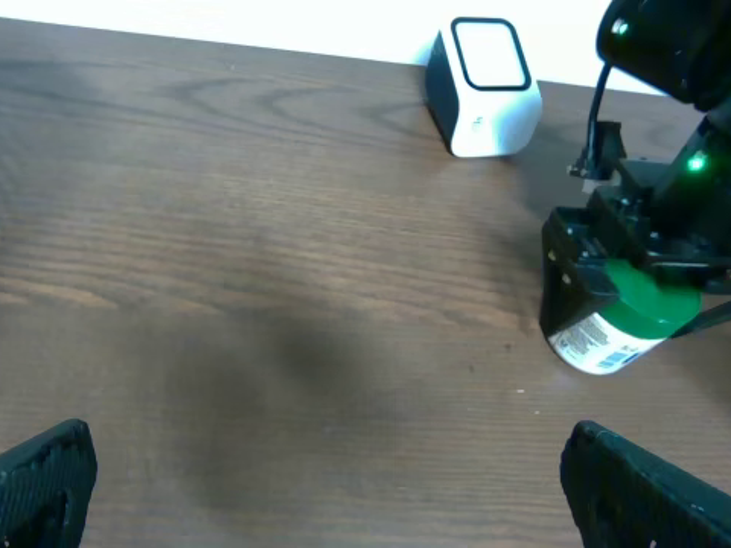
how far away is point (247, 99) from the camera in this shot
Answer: Somewhere near 49.6 cm.
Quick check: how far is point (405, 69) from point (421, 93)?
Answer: 4.6 cm or so.
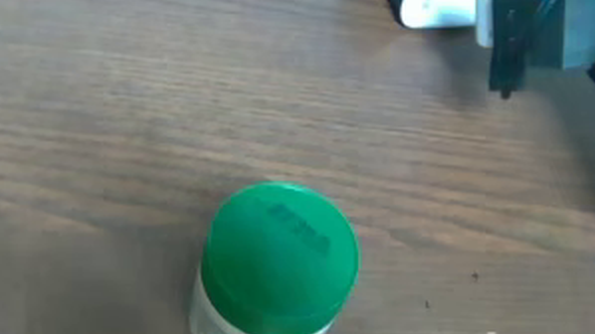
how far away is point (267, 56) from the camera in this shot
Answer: Somewhere near 46.1 cm.
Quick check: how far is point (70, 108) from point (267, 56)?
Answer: 14.3 cm or so.
